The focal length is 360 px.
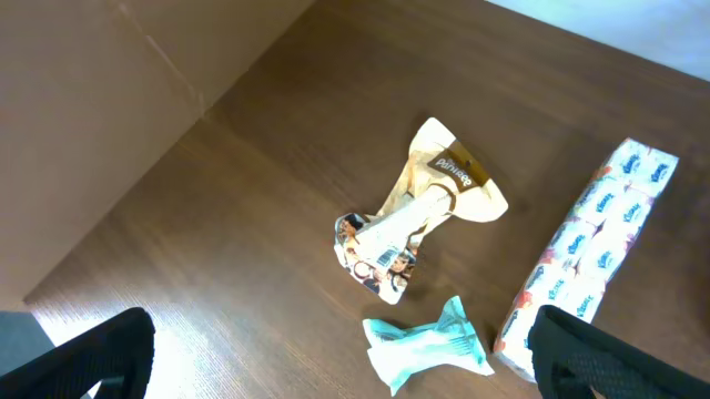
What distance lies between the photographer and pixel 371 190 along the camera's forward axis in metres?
0.49

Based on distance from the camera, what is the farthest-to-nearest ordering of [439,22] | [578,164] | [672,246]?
[439,22], [578,164], [672,246]

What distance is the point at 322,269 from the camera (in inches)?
18.10

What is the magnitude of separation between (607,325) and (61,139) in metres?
0.67

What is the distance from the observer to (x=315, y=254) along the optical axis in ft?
1.54

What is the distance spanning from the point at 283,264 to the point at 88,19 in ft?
1.18

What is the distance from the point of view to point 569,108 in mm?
492

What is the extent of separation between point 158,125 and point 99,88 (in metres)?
0.10

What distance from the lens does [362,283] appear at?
0.44m

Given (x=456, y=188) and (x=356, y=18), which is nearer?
(x=456, y=188)

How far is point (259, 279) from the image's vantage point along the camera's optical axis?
18.44 inches

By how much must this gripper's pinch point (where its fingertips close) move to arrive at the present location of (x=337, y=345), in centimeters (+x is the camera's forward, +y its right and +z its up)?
(32.6, -2.0, -13.6)

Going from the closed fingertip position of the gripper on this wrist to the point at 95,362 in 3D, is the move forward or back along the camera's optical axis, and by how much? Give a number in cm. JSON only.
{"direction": "back", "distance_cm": 2.8}

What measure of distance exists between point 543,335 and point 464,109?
48.4 centimetres

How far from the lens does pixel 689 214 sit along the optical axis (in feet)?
1.36

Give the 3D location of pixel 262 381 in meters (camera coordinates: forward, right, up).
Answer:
(0.419, -0.109, -0.212)

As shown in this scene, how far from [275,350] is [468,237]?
0.27m

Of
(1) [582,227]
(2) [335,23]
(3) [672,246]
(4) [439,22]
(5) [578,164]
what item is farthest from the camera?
(2) [335,23]

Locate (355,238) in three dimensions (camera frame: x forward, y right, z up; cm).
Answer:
(42.7, 0.0, -4.5)

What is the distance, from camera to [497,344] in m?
0.34

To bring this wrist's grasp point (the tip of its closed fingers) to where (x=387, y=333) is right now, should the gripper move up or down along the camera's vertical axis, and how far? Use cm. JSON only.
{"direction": "down", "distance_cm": 11.2}

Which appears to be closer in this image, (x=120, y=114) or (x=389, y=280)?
(x=389, y=280)

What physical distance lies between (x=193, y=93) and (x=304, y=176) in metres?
0.23

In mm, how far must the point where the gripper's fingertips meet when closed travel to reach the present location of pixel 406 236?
341

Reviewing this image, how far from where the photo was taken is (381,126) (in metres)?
0.53

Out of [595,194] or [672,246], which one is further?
[672,246]

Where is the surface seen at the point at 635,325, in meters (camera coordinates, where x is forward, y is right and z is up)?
(0.380, 0.298, -0.133)
